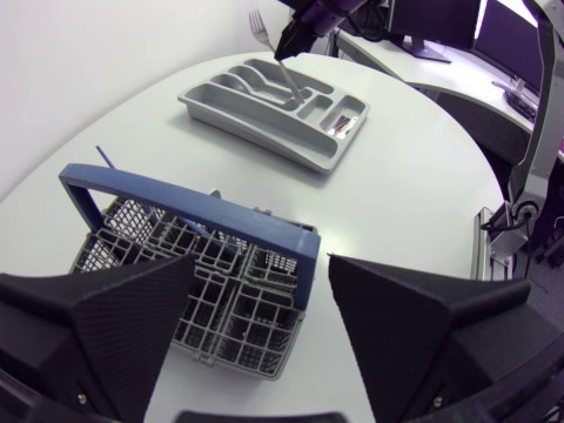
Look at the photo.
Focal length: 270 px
Where along the depth axis is the basket at (236, 317), counting from the camera, in cm?
20.3 cm.

Which is farther out, the spot at pixel (356, 230) or the spot at pixel (420, 38)?
The spot at pixel (420, 38).

The spot at pixel (89, 14) and the spot at pixel (192, 338): which of them is farther from the lens?
The spot at pixel (89, 14).

Let me know the depth of the spot at pixel (476, 91). [cm]
92.3 cm.

Does the spot at pixel (447, 207) sit beyond the 30 cm mark from the camera?
Yes.

How far back from the lens is the spot at pixel (179, 309), in cm?
9.0 cm.

Please determine how far apart the basket at (236, 317) and the spot at pixel (179, 309) are. [cm]
12.4 cm.

dist the spot at pixel (356, 230) to the spot at pixel (447, 207), in cm?
21.8 cm.

